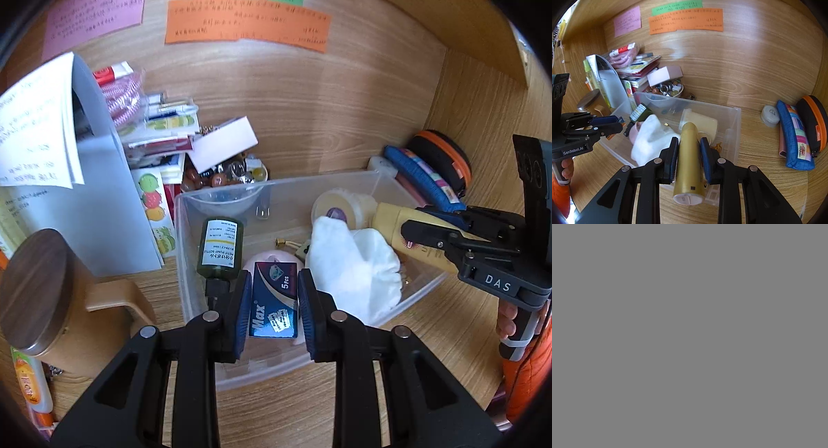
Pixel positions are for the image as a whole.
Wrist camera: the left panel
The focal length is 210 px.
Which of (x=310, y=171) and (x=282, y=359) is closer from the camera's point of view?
(x=282, y=359)

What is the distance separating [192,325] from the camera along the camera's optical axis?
2.72 inches

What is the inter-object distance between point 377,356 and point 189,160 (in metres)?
0.227

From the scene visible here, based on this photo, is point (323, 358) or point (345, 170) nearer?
point (323, 358)

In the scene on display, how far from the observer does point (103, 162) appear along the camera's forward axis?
0.111 meters

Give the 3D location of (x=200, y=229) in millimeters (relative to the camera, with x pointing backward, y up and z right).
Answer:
(-216, -7, -81)

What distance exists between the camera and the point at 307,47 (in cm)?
20.8

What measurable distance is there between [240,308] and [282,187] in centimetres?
14.8

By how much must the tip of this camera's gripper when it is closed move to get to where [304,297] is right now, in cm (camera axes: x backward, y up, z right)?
(3.4, 0.0, 1.3)

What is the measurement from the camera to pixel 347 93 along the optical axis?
0.280 m

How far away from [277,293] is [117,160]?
142 millimetres

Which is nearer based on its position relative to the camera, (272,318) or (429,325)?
(272,318)

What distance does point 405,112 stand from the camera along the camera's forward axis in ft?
1.114

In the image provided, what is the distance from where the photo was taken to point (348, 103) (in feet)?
0.965

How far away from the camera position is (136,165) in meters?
0.142

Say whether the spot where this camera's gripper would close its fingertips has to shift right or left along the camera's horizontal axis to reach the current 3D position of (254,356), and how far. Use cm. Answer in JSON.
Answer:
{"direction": "left", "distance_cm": 1.9}

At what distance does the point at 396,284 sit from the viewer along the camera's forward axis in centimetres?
16.4

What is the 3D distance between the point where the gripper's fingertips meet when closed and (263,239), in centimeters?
12.1

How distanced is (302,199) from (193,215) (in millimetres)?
119

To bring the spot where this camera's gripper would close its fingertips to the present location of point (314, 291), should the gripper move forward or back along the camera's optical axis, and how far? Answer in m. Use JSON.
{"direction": "back", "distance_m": 0.035}

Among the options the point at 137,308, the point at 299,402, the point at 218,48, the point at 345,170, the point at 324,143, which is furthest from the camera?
the point at 345,170

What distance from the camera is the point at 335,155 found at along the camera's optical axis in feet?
1.191

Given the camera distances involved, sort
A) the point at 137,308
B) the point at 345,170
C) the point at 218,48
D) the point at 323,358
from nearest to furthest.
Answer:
the point at 323,358 → the point at 137,308 → the point at 218,48 → the point at 345,170

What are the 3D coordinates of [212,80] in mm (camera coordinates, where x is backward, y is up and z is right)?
(-207, 174, -78)

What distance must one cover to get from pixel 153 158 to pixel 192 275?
0.103 metres

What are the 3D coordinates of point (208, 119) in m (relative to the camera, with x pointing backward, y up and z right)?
(-0.241, 0.135, -0.089)

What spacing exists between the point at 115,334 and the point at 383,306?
21.3 centimetres
